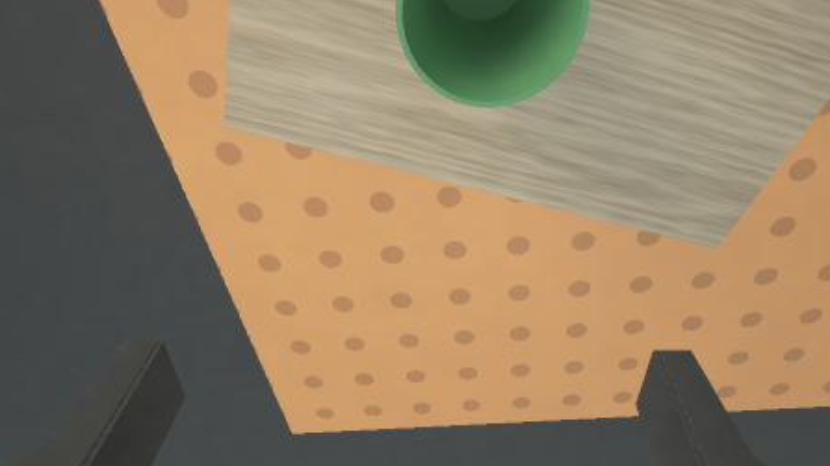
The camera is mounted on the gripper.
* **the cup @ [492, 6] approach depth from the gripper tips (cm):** 26.8
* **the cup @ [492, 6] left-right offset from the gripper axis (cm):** right: 3.5
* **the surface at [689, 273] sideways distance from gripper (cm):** right: 21.6
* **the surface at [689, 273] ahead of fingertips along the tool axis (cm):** 28.2
